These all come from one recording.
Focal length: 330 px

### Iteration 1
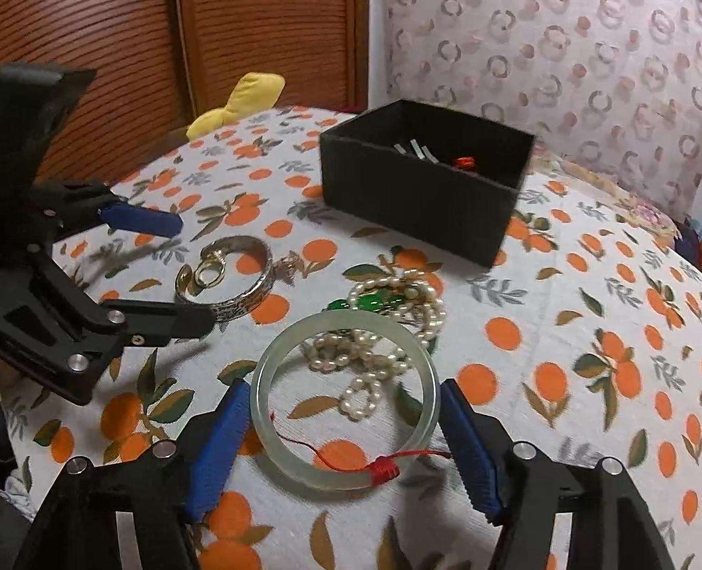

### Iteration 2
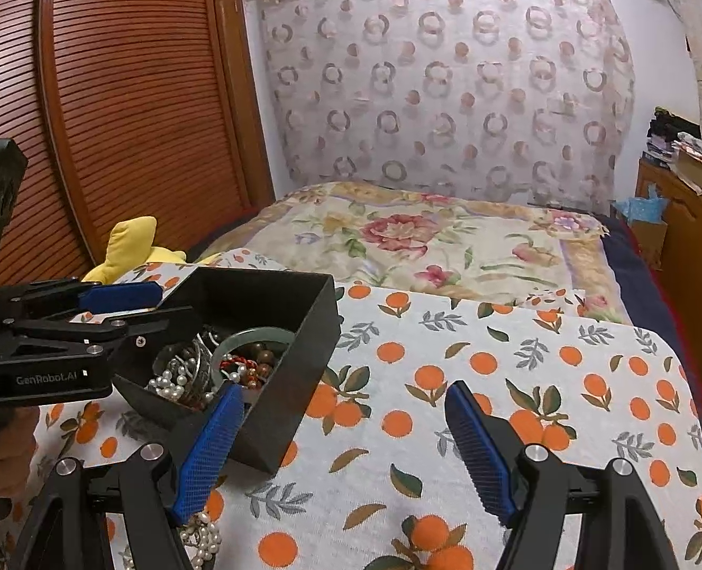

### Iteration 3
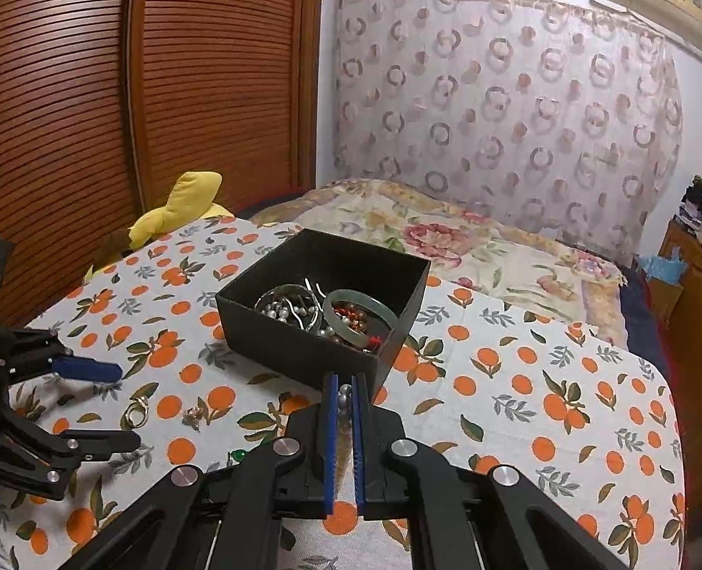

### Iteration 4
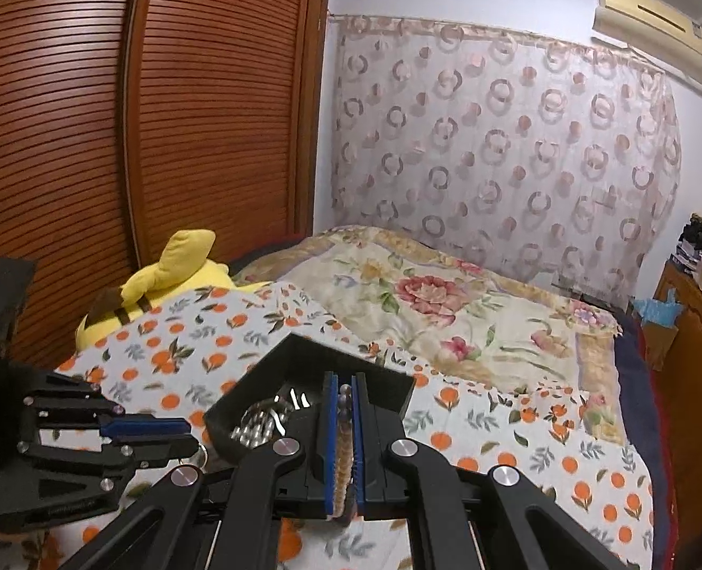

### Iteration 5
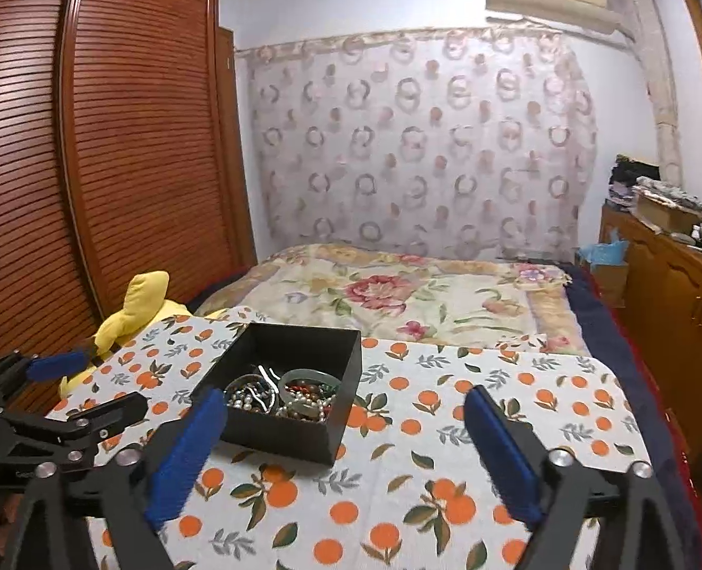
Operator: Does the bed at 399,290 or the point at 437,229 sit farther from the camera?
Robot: the point at 437,229
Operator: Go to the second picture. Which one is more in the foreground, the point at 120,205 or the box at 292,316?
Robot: the box at 292,316
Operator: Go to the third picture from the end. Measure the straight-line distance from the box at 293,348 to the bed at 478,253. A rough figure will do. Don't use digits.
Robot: ninety-eight centimetres
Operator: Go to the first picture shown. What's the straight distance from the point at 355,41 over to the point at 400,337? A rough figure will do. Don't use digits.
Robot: one hundred thirty-eight centimetres
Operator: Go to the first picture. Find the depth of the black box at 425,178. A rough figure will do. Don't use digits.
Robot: eighteen centimetres
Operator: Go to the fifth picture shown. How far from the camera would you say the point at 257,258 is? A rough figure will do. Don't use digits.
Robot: two hundred forty-six centimetres
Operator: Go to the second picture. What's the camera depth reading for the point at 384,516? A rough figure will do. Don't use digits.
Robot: fourteen centimetres
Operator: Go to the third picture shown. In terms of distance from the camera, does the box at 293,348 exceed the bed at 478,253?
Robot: no
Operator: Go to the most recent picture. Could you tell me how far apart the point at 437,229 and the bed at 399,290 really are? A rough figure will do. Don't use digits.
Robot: one hundred five centimetres
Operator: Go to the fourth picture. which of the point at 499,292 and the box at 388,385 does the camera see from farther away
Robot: the point at 499,292
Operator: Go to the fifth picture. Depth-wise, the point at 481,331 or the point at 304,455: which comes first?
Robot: the point at 304,455
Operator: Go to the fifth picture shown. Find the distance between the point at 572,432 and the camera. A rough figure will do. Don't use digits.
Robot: twenty-four centimetres
